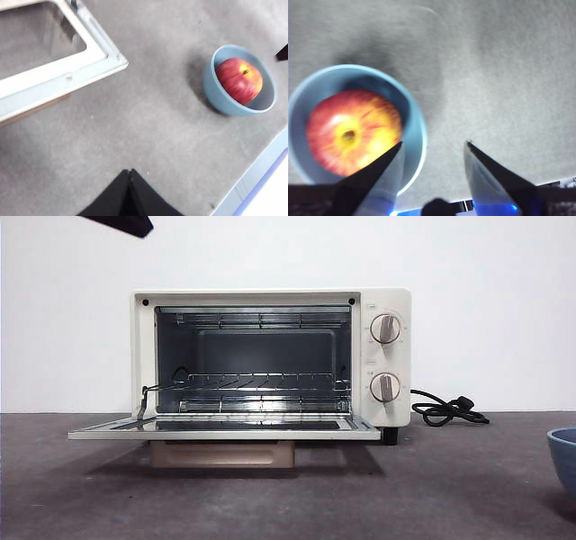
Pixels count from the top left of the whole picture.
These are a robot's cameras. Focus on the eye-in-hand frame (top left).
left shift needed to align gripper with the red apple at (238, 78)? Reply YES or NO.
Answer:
NO
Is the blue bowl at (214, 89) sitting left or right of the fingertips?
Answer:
For the blue bowl at (214, 89), it's right.
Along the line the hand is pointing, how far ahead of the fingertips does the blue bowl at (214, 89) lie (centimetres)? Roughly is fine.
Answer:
Close to 30 centimetres.
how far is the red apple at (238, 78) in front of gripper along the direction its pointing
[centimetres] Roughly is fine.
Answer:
31 centimetres more.
